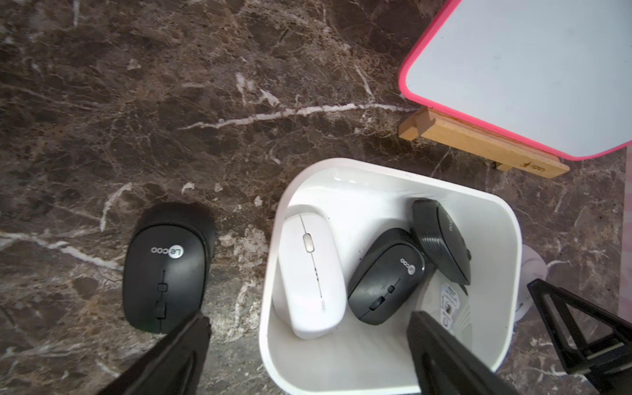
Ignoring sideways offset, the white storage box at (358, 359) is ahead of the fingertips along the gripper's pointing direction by 53 millimeters.
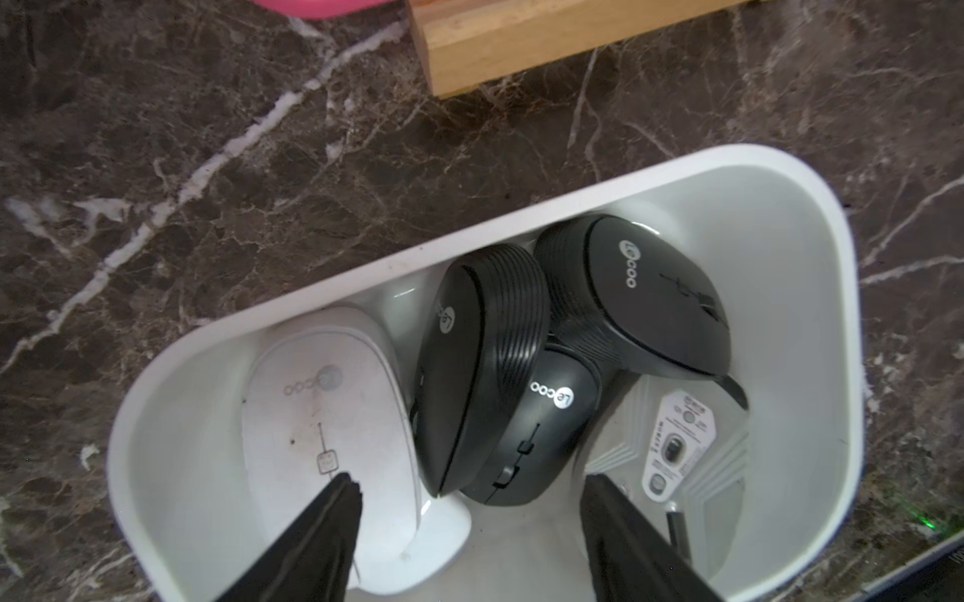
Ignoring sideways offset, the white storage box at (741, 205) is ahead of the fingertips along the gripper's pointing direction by 60 millimeters.
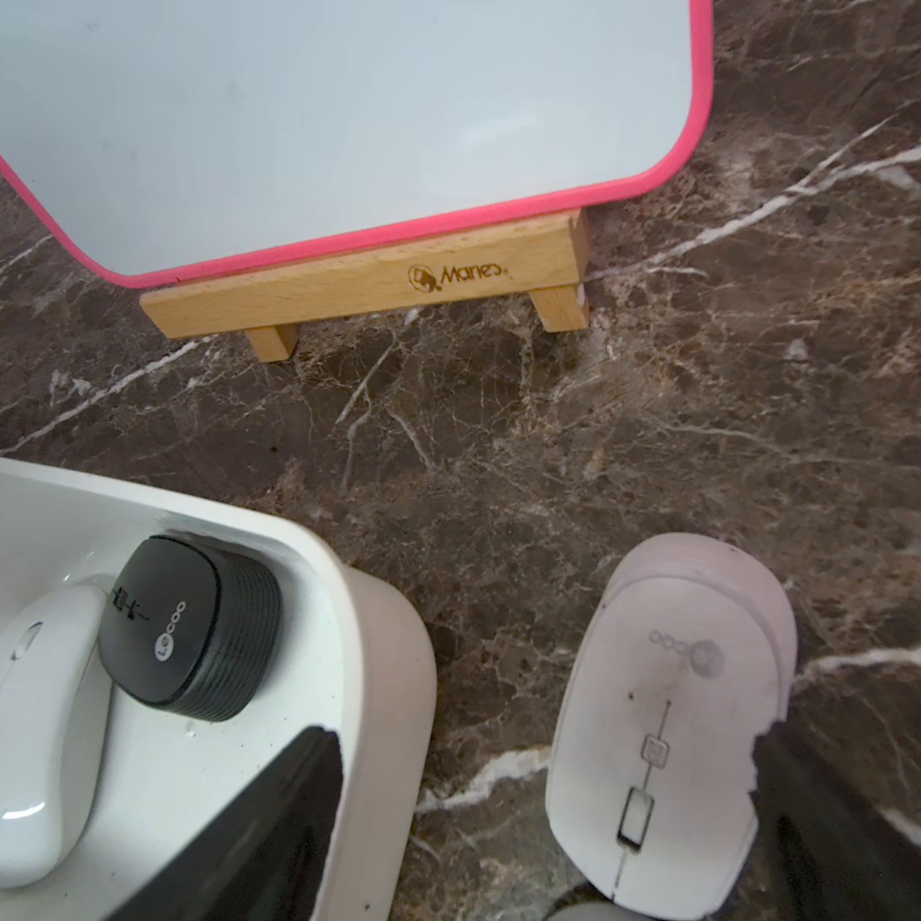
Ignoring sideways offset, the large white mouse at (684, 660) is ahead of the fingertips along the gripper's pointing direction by 41 millimeters.
